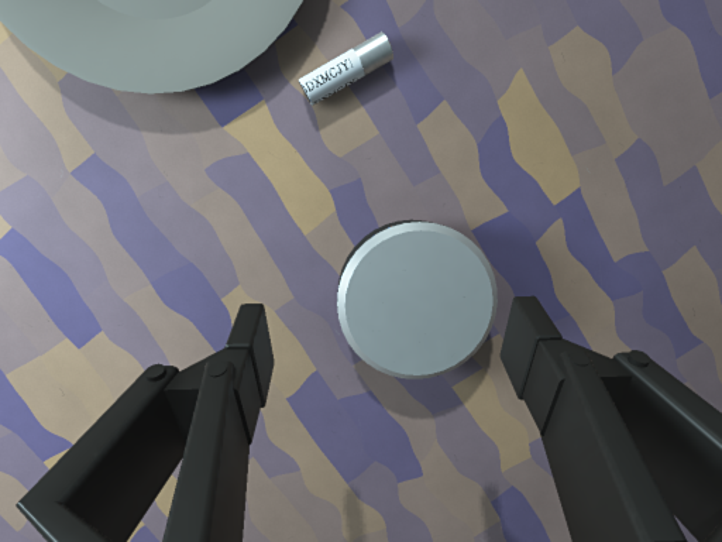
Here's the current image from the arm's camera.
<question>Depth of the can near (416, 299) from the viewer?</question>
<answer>It's roughly 20.7 cm from the lens.</answer>
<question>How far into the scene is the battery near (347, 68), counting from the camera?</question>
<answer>It's 20.7 cm away.</answer>
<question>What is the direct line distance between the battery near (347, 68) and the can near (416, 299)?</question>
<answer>That's roughly 12.4 cm.</answer>
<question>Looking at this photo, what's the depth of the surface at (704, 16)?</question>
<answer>Somewhere near 22.4 cm.</answer>
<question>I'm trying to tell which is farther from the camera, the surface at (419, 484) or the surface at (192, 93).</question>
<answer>The surface at (419, 484) is more distant.</answer>
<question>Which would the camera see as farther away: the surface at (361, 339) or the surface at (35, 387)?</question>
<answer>It's the surface at (35, 387).</answer>
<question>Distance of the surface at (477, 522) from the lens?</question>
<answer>27.1 cm from the camera.</answer>
